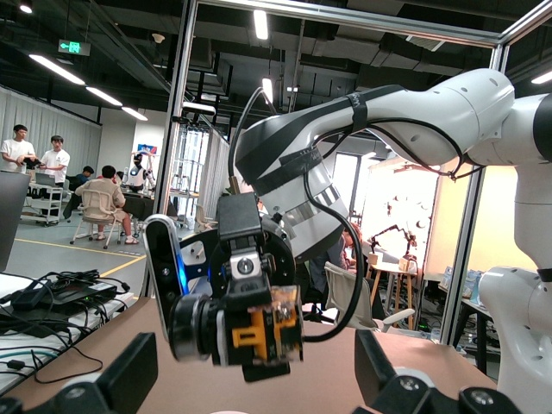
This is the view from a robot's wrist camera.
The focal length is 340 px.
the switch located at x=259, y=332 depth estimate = 8.6 inches.
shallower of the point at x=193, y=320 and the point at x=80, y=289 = The point at x=193, y=320.
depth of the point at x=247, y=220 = 11.0 inches.
